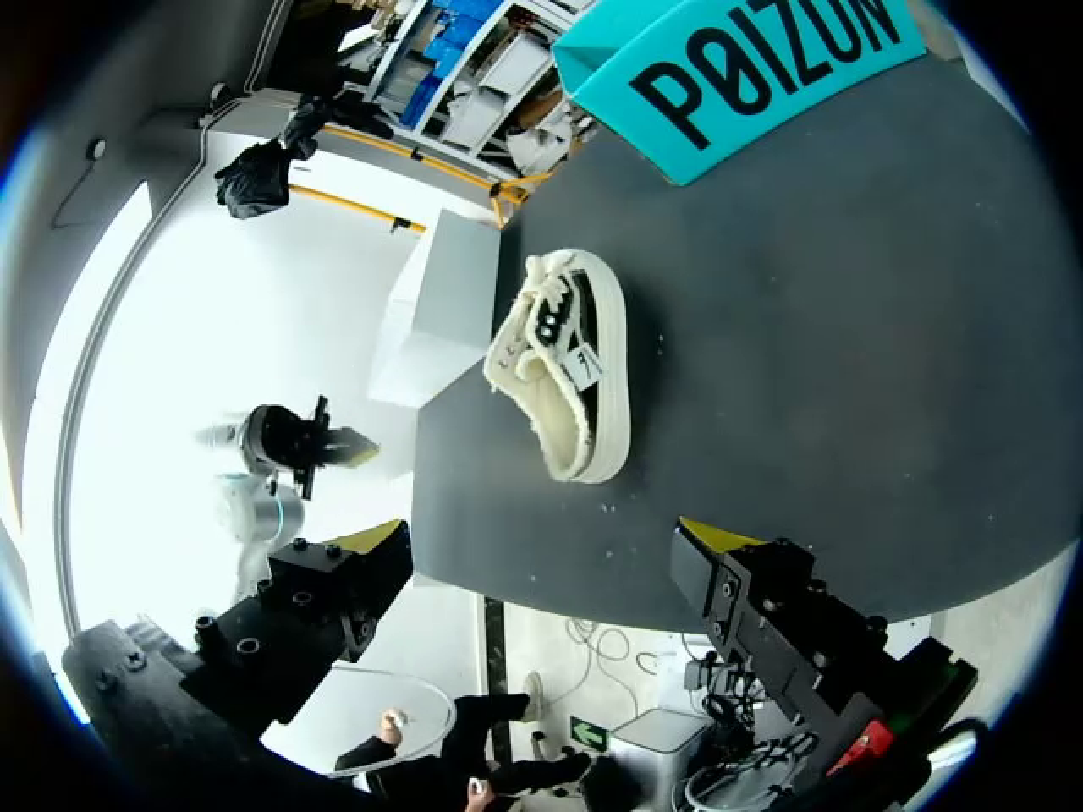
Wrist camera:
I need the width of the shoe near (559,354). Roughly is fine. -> 14 centimetres
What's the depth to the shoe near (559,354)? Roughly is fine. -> 30 centimetres
